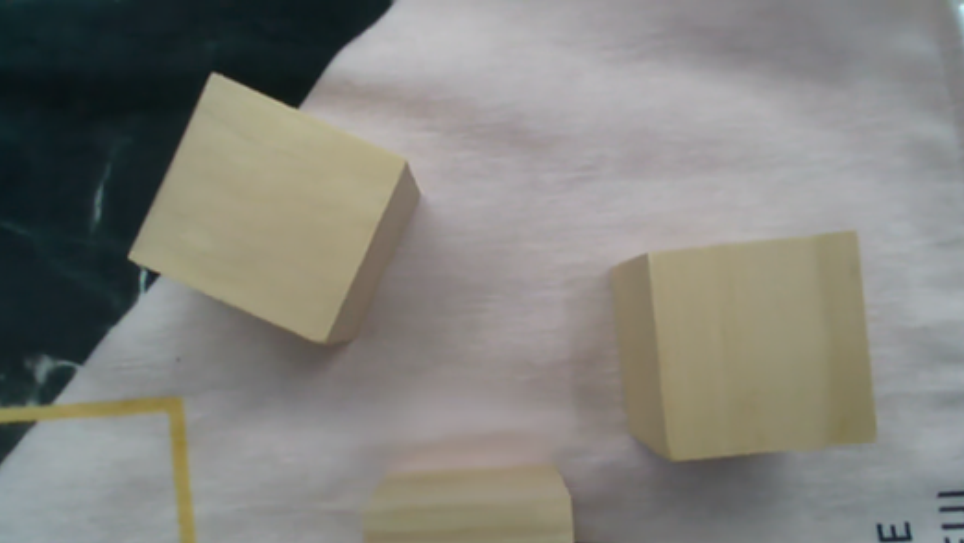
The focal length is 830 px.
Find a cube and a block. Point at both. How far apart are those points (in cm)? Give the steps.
Cube: at (464, 525), depth ≈ 23.9 cm
Block: at (283, 204), depth ≈ 23.6 cm
Gap in the image plane ≈ 10.5 cm
Depth gap = 23.9 - 23.6 = 0.3 cm
Total distance = √(gap in the image plane² + depth gap²) = √(10.5² + 0.3²) = 10.5 cm
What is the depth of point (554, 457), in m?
0.294
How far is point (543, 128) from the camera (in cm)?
29.3
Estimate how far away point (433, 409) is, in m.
0.294
